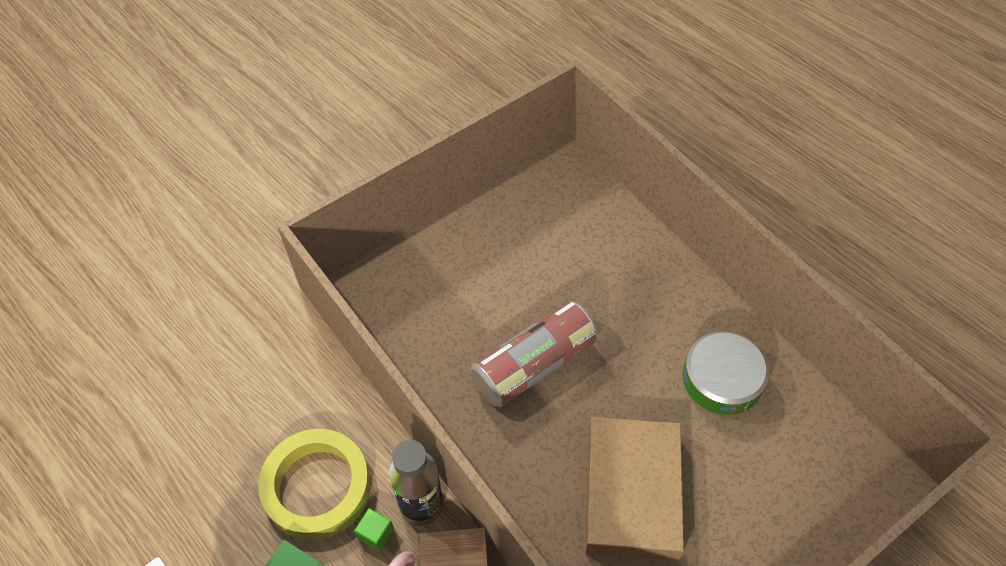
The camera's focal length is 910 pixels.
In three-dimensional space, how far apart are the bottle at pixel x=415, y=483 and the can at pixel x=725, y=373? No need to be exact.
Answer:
0.34 meters
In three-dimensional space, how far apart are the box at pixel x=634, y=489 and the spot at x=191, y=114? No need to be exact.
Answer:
0.75 meters
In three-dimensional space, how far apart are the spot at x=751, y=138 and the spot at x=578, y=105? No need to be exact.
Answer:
0.23 meters
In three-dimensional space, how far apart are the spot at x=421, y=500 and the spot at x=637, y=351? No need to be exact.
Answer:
0.30 meters
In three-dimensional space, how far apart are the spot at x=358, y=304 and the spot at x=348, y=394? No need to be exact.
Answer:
0.11 meters
